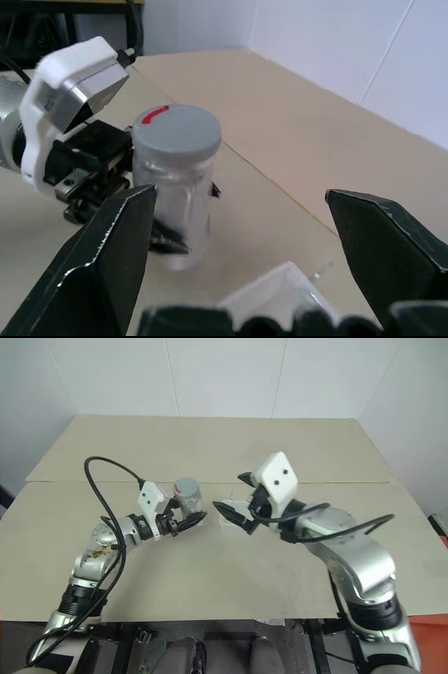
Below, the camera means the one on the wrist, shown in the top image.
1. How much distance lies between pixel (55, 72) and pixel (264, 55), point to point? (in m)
They're about 0.779 m apart.
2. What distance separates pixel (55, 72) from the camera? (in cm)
Approximately 13.3 cm.
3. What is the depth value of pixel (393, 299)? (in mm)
Around 68 mm.
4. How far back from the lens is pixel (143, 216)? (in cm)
Approximately 8.6 cm.
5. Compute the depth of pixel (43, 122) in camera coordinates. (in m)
Looks like 0.159 m.
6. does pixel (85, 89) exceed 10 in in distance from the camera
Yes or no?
no
